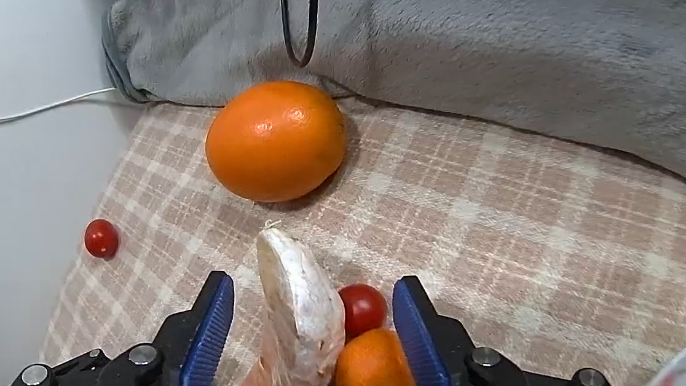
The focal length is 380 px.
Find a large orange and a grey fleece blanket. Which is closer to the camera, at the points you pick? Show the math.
Large orange: pixel (276, 141), depth ≈ 17.9 cm
Grey fleece blanket: pixel (498, 27), depth ≈ 13.1 cm
Comparison: 13.1 < 17.9
Closer to the camera: grey fleece blanket
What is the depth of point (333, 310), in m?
0.141
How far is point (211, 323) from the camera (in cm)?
9.6
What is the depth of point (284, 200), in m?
0.223
